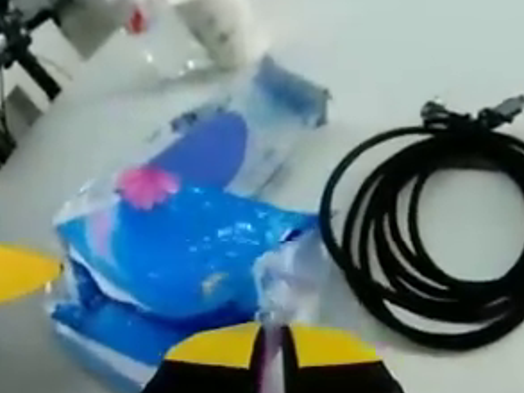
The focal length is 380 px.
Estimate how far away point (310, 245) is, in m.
0.16
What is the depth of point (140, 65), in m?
0.47
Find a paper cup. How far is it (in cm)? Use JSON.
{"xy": [217, 11], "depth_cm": 30.0}
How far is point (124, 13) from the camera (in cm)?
33.5
